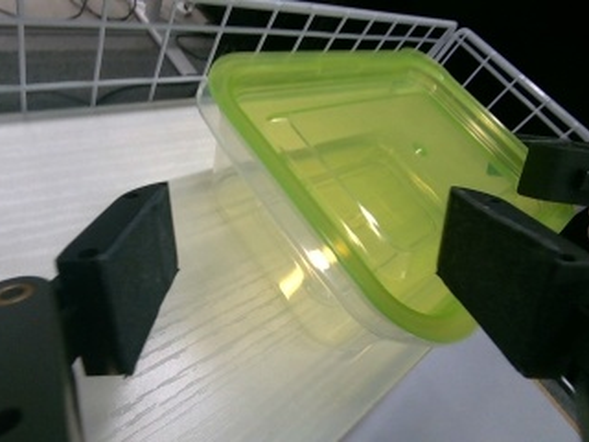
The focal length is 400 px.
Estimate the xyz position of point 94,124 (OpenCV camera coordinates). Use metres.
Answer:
(-0.208, -0.101, 0.407)

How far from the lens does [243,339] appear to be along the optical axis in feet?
1.114

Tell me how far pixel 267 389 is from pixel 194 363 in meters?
0.064

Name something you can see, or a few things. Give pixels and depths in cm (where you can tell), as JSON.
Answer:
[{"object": "white wood-grain shelf", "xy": [30, 185], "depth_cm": 33.5}, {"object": "white wire rail", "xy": [103, 83]}]

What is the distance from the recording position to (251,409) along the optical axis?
1.015ft

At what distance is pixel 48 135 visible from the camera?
0.373 m

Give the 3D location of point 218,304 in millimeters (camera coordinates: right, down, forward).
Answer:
(-67, 73, 348)

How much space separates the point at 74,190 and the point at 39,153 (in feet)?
0.164

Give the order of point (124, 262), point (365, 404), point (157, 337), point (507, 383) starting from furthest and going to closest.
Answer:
1. point (507, 383)
2. point (365, 404)
3. point (157, 337)
4. point (124, 262)

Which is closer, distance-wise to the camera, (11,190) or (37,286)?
(37,286)

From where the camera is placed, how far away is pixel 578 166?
0.172 metres

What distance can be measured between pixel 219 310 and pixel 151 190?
0.859ft

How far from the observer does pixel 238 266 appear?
15.10 inches

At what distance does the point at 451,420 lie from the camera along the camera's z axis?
0.400 metres

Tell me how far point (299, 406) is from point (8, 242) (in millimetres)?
265

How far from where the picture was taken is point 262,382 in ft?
1.069

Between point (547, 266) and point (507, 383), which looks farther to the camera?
point (507, 383)

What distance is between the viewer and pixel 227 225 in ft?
1.334
